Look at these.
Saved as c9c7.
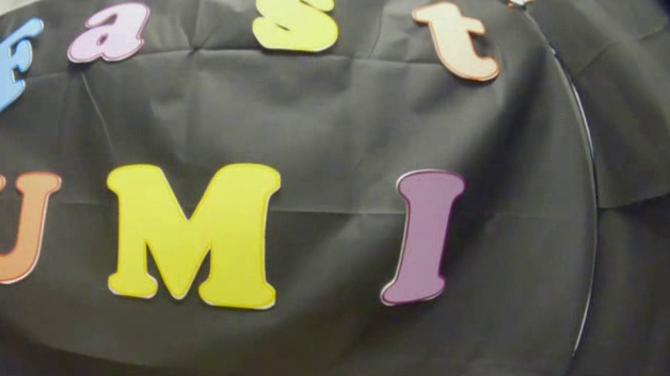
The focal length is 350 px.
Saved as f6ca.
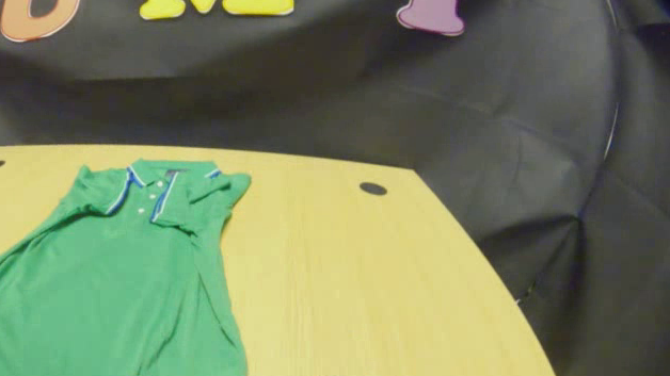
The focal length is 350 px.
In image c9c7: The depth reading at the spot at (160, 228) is five hundred eighty-one millimetres.
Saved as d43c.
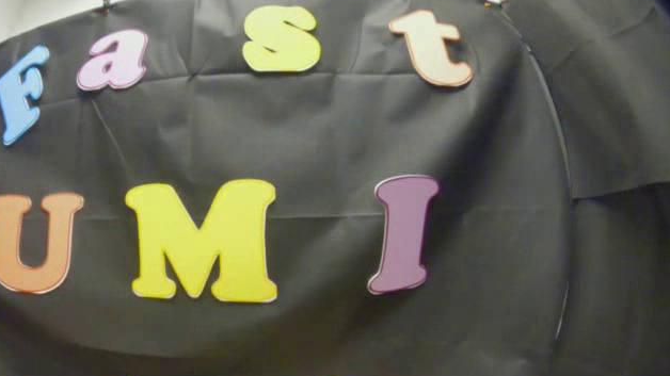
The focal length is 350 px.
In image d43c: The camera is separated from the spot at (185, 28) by eight hundred twenty millimetres.
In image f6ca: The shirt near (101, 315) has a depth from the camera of two hundred forty-four millimetres.
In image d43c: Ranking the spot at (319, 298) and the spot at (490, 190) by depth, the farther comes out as the spot at (490, 190).
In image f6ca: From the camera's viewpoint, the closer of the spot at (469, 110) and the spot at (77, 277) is the spot at (77, 277).
